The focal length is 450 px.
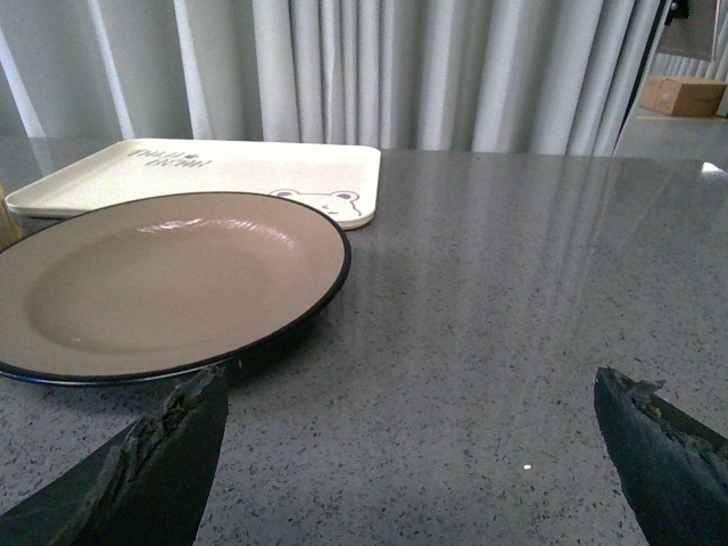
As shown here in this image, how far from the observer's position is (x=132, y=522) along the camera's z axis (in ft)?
0.220

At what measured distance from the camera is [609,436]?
9.5 centimetres

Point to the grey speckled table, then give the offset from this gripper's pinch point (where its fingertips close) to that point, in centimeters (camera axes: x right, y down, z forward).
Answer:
(512, 286), offset (11.0, -1.6, 26.1)

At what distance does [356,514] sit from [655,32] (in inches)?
28.53

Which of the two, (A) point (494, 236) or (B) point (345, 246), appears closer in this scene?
(B) point (345, 246)

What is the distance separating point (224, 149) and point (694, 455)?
0.689m

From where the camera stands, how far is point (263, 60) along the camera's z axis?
25.93 inches

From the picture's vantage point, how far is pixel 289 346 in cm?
28.9

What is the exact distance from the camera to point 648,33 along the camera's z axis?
1.996ft

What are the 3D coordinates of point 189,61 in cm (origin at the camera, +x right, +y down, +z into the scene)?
(-25.5, -31.5, 65.4)

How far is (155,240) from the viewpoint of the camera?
35.3 cm

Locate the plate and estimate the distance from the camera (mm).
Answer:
[160,279], 327 mm

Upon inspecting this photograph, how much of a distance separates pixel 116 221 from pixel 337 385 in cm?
22.3

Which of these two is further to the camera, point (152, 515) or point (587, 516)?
point (587, 516)

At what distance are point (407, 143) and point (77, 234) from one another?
53.5cm

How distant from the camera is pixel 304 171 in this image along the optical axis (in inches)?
23.48

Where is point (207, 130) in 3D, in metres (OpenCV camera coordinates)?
(-0.248, -0.234, 0.712)

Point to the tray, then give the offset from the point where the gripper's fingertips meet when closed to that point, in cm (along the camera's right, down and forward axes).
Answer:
(206, 175), offset (-21.1, -15.4, 47.8)

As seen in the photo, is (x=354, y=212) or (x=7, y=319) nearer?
(x=7, y=319)

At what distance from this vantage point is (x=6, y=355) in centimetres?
20.5
